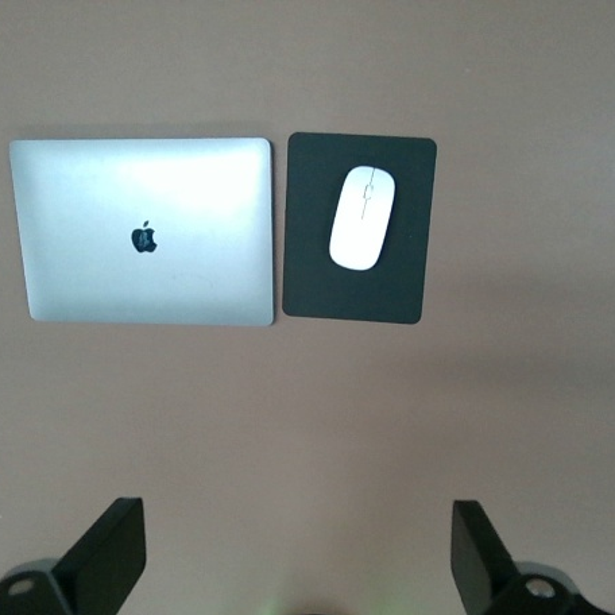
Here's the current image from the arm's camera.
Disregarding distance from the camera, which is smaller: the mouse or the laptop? the mouse
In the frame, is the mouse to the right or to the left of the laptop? right
